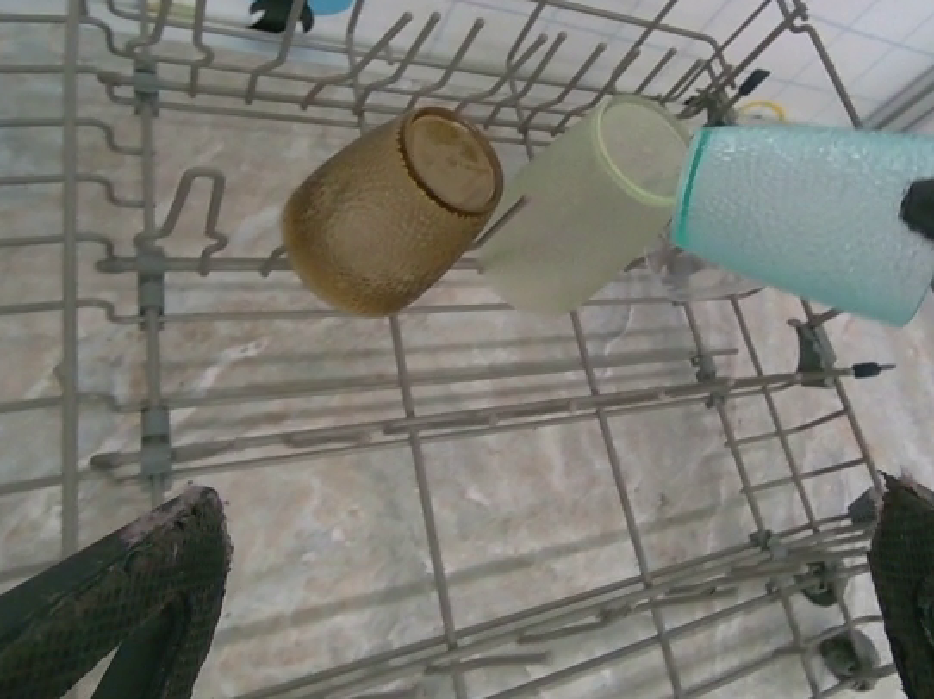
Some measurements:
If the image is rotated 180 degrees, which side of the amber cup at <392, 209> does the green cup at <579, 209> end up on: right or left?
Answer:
left
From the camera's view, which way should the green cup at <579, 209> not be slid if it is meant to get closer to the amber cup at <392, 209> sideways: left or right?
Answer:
right
